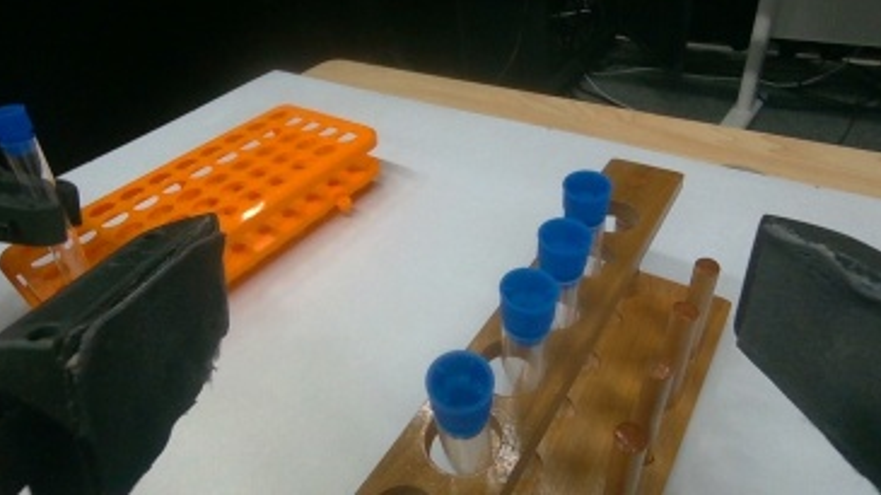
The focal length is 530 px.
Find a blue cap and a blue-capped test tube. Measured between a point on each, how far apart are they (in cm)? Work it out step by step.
Blue cap: pixel (459, 377), depth ≈ 13.0 cm
Blue-capped test tube: pixel (527, 288), depth ≈ 15.1 cm
Difference in the image plane ≈ 2.8 cm
Depth difference = 15.1 − 13.0 = 2.1 cm
Straight-line distance = √(difference in the image plane² + depth difference²) = √(2.8² + 2.1²) = 3.5 cm
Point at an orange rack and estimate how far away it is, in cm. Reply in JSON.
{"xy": [283, 170], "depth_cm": 37.7}
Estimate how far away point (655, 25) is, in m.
1.727
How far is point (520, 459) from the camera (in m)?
0.149
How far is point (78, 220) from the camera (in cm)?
27.8
